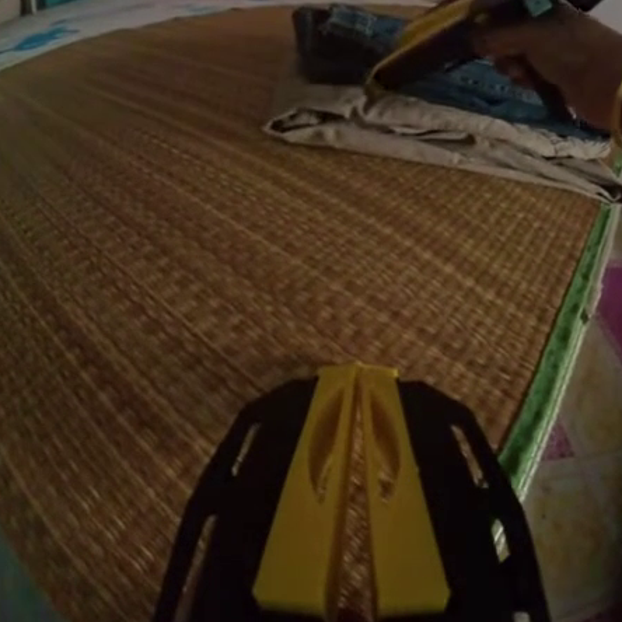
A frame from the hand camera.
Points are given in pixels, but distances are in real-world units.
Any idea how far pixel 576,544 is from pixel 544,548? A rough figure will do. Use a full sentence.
The 3D distance between pixel 576,544 and pixel 544,548 comes to 3cm.
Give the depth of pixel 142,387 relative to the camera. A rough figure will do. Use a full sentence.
Seen from the camera, pixel 142,387 lies at a depth of 22cm.
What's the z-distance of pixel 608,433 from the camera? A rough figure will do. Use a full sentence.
The depth of pixel 608,433 is 24cm.
